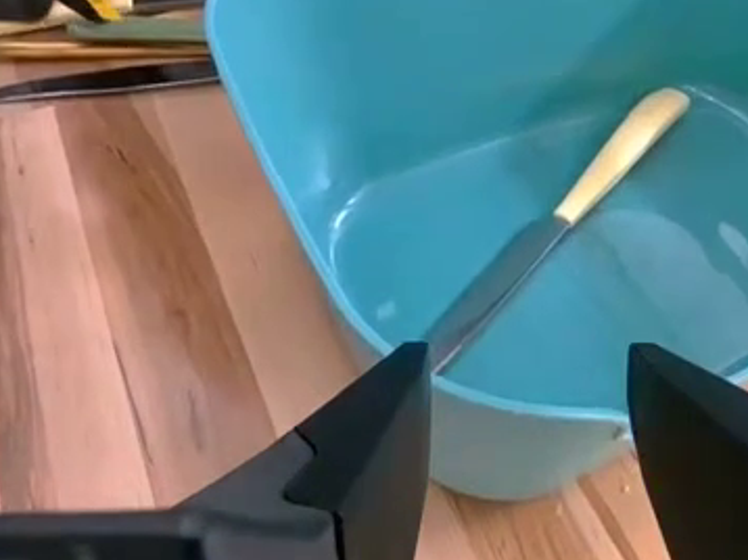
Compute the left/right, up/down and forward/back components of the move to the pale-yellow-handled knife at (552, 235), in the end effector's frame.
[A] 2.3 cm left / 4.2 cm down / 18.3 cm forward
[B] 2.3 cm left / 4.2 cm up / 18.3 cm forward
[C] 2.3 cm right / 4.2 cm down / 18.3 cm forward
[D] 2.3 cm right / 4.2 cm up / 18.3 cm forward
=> [C]
